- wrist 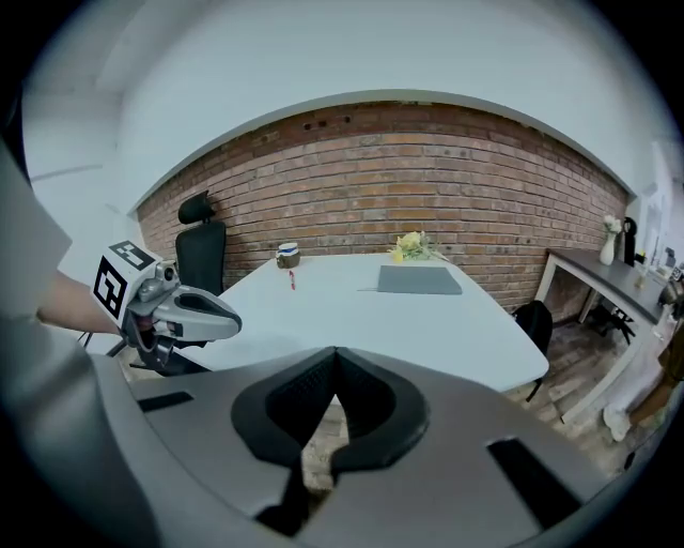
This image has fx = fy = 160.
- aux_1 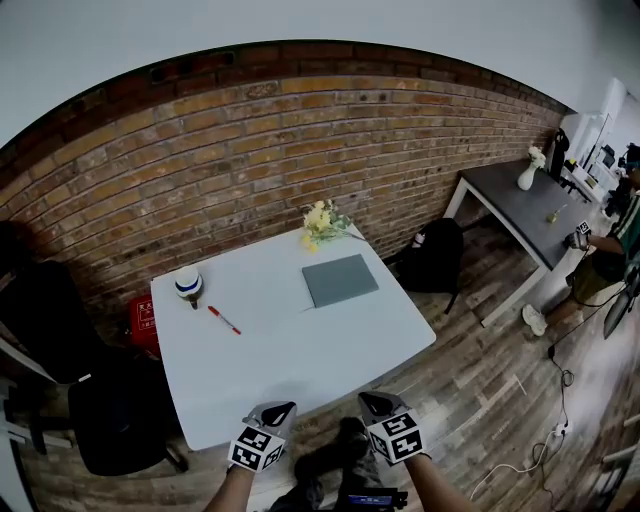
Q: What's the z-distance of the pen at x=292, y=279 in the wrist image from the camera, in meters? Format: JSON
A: {"result_m": 0.534}
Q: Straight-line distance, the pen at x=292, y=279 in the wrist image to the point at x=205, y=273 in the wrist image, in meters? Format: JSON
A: {"result_m": 0.695}
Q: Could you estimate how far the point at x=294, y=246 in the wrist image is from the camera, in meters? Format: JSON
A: {"result_m": 0.632}
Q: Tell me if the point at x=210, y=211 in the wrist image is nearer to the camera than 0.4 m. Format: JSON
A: {"result": false}
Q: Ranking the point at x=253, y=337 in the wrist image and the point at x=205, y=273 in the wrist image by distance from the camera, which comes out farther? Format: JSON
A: {"result": "point at x=205, y=273 in the wrist image"}
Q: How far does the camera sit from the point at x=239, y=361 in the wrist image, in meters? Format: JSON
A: {"result_m": 0.243}
